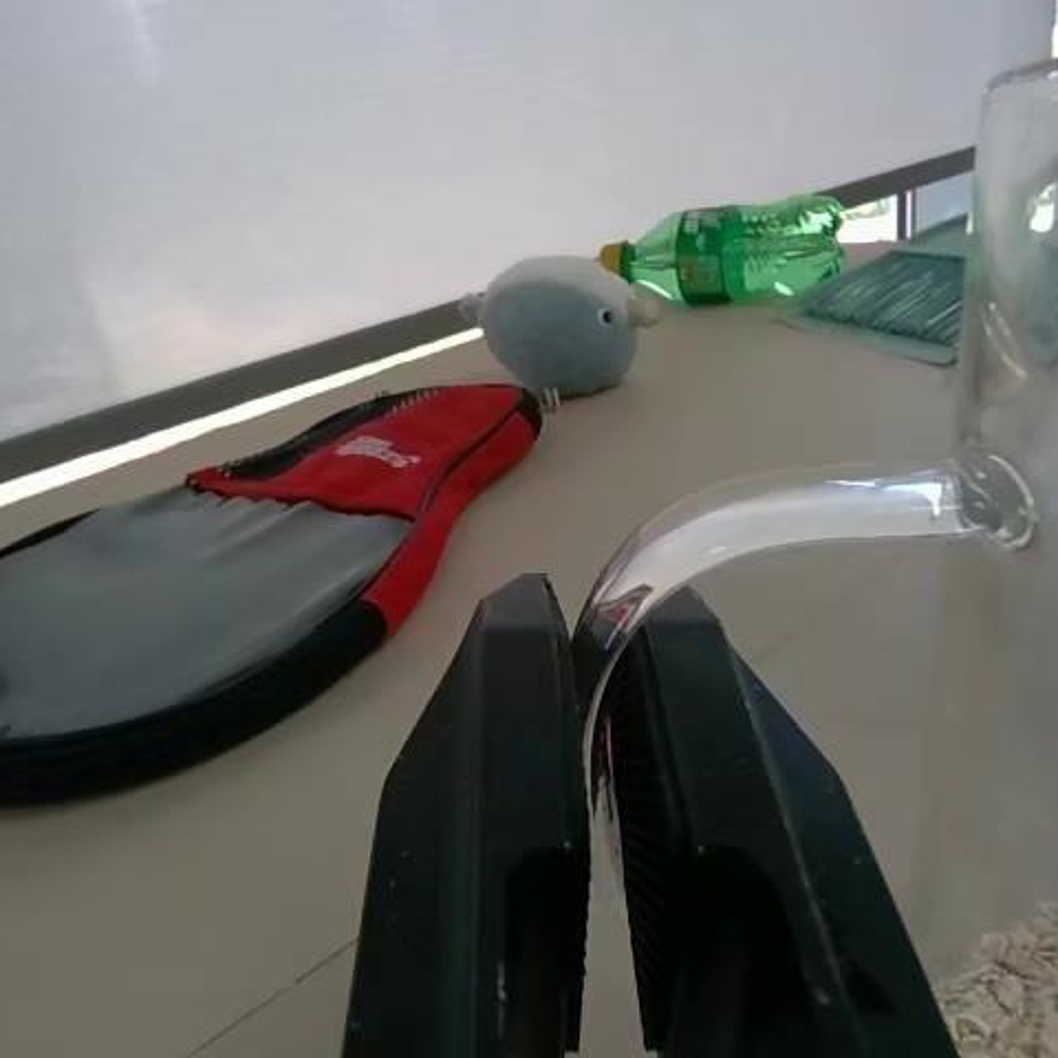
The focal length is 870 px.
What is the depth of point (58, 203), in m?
0.590
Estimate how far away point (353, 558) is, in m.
0.287
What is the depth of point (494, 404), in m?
0.390
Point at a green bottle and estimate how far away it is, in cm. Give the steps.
Position in the image: (730, 252)
Edges: (718, 208), (730, 300)
Apparent span = √((730 − 718)² + (300 − 208)²) = 93 px
Physical span ≈ 5.9 cm
Depth = focal length × physical span ÷ apparent span = 870 × 5.9 ÷ 93 = 55.2 cm
